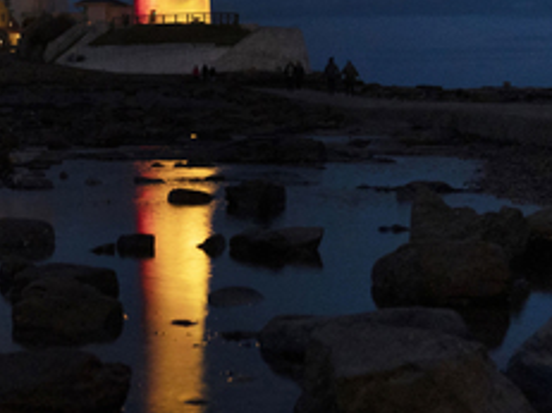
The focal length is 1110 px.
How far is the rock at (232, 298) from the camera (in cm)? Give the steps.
Opposite edges: (207, 299), (262, 294)
Physical span ≈ 31.3 cm
Apparent span = √((262 - 207)² + (299 - 294)²) = 55 px
Distance from the camera = focal length × physical span / apparent span = 1110 × 31.3 / 55 = 631.7 cm
